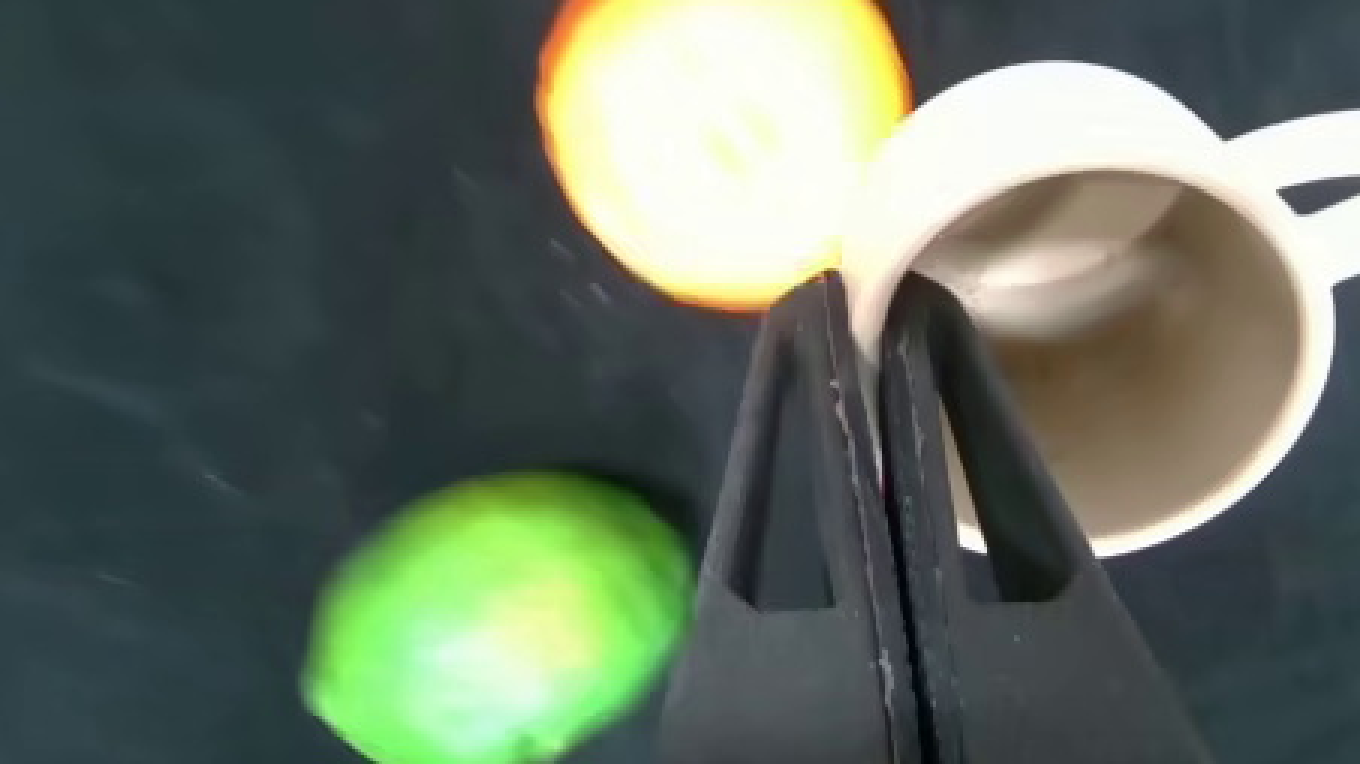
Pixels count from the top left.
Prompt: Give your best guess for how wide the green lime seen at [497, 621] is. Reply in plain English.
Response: The real-world width of the green lime seen at [497, 621] is close to 7.8 cm.

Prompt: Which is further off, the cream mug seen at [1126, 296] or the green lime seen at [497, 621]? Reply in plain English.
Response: Comparing the cream mug seen at [1126, 296] with the green lime seen at [497, 621], the object at greater depth is the green lime.

